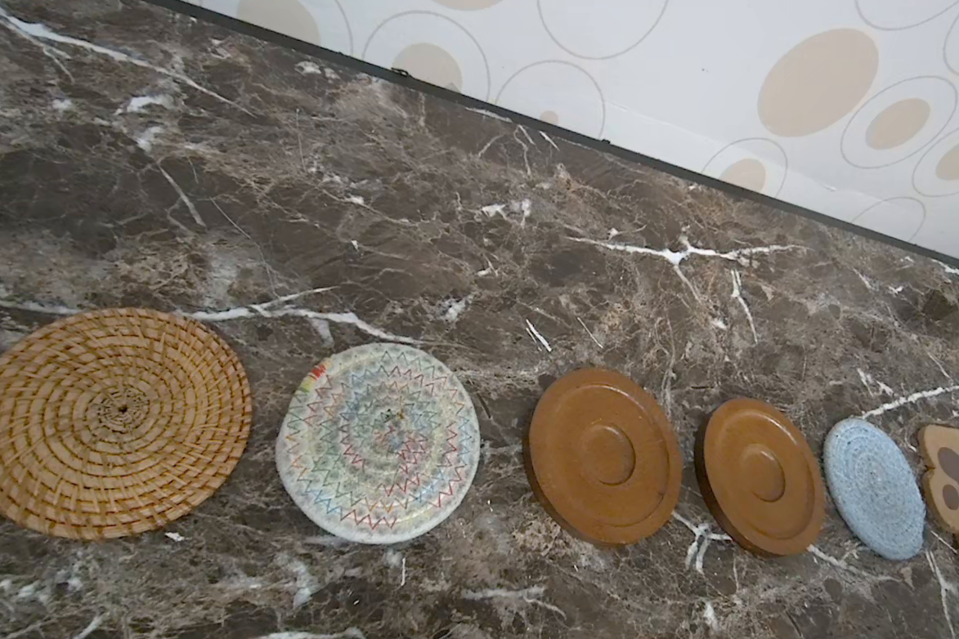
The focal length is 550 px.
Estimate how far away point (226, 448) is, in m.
0.268
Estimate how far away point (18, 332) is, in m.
0.257
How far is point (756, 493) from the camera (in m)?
0.393
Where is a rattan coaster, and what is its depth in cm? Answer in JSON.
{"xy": [107, 418], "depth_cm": 25.3}
